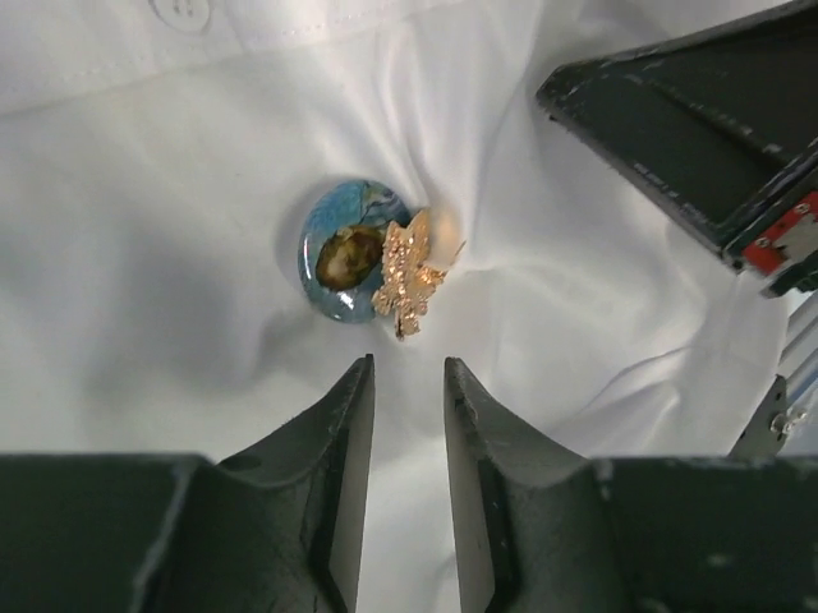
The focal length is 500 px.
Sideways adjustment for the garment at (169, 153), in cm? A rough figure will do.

6 left

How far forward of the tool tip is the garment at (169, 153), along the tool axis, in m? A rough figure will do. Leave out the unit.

0.03

